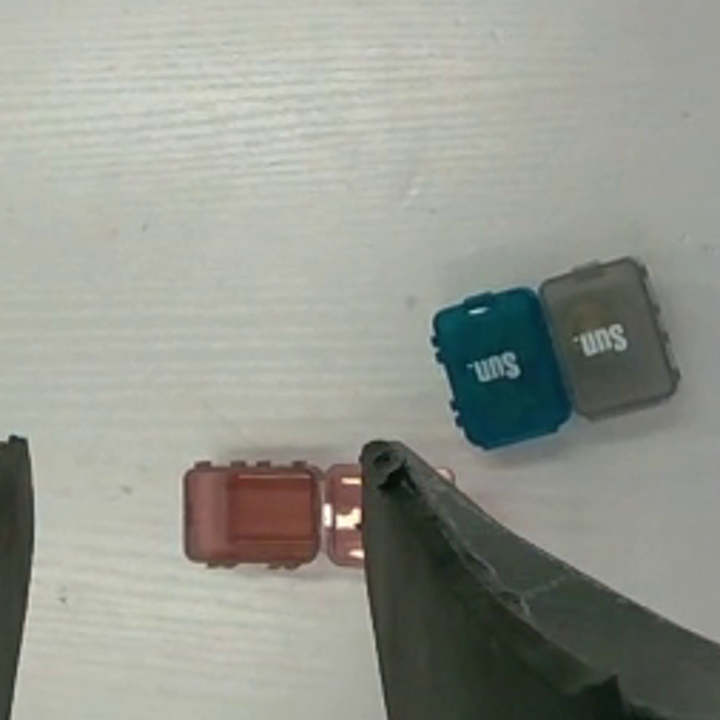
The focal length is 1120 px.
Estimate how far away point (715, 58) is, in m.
0.307
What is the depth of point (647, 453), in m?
0.306
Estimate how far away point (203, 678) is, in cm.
33.4
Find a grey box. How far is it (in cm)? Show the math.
Pixel: (613, 345)
Edge pixels: (587, 266), (631, 407)
Apparent span = sqrt((631 - 587)^2 + (407 - 266)^2) = 148 px
Physical span: about 3.9 cm
Depth = focal length * physical span / apparent span = 1120 * 3.9 / 148 = 29.5 cm
